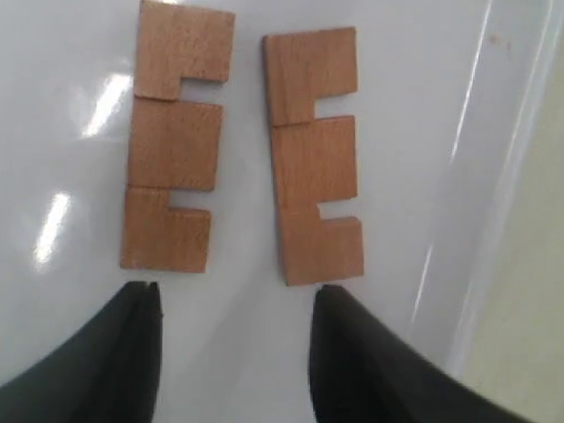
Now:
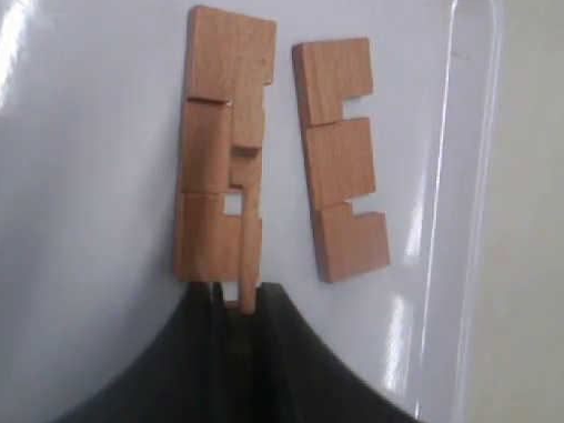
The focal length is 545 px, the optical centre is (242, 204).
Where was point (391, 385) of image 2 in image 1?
hidden
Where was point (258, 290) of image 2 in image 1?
on the gripper
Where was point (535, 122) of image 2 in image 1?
out of view
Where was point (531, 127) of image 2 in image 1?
out of view
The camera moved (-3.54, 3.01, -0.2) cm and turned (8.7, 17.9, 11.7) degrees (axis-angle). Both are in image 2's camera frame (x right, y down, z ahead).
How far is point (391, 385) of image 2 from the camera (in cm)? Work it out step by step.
In image 1: hidden, so can't triangulate
Estimated depth ≈ 19.0 cm
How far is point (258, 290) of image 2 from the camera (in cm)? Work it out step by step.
In image 1: it moves with the camera, so can't triangulate
Estimated depth ≈ 11.3 cm
